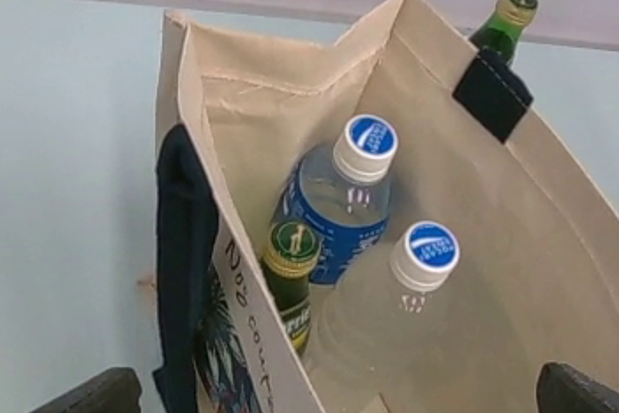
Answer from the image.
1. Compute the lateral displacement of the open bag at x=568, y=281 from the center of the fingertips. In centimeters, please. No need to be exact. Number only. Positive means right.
12
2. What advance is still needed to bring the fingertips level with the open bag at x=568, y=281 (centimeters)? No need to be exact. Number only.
15
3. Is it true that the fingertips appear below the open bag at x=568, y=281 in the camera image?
yes
